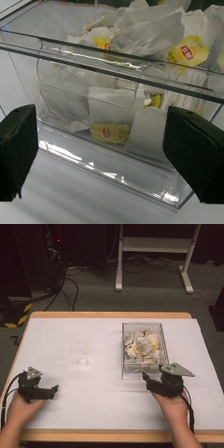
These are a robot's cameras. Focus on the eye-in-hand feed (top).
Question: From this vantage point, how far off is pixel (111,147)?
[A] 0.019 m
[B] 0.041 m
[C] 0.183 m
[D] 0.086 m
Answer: [C] 0.183 m

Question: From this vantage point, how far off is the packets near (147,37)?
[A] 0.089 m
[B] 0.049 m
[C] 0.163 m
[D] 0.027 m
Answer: [C] 0.163 m

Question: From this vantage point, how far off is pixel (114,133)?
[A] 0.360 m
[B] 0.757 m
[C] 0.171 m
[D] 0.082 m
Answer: [C] 0.171 m

